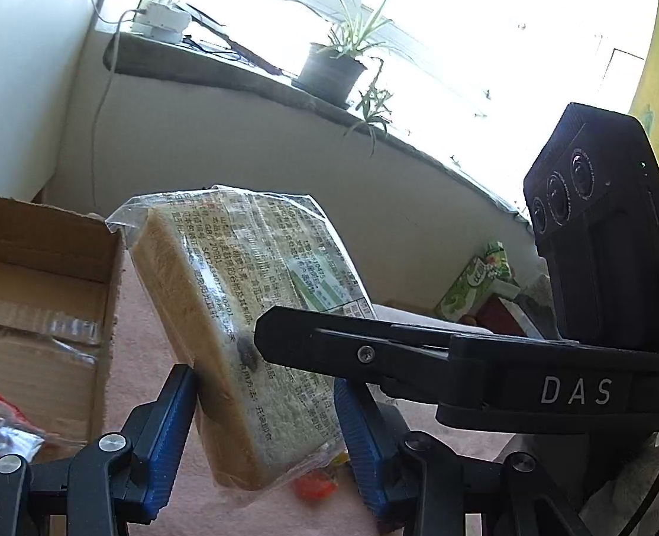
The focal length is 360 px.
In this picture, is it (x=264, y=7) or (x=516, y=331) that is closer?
(x=516, y=331)

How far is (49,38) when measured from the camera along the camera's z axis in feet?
1.055

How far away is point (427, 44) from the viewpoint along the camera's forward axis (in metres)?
1.426

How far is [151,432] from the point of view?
7.6cm

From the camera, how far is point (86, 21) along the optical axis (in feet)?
1.407

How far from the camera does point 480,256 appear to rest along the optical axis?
3.702 ft

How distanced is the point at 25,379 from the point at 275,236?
19.4cm

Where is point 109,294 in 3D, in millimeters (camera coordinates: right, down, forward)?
(-161, 19, 233)

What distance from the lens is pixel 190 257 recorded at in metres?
0.112

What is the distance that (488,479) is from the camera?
72 millimetres

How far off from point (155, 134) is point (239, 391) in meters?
0.666

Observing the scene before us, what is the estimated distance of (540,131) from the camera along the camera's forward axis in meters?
1.900

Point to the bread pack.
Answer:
[248,323]

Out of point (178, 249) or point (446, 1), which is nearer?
point (178, 249)

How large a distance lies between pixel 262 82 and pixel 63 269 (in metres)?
0.542

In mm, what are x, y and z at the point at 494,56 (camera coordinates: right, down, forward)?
(924, -1096, 1549)
